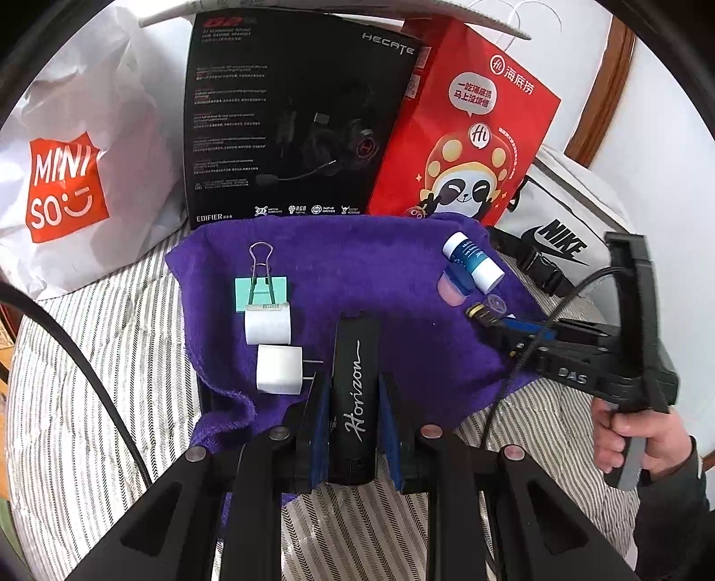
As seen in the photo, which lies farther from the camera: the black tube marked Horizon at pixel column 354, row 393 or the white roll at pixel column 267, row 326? I'd go with the white roll.
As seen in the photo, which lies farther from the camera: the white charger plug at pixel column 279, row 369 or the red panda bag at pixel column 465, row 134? I'd go with the red panda bag.
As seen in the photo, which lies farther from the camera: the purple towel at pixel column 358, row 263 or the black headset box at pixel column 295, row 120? I'd go with the purple towel.
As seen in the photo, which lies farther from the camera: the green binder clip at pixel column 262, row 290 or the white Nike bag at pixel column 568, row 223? I'd go with the white Nike bag.
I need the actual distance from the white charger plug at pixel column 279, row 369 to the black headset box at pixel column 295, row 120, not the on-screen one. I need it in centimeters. Around 21.5 cm.
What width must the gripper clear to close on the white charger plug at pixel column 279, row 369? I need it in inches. Best guess: 1.1 in.
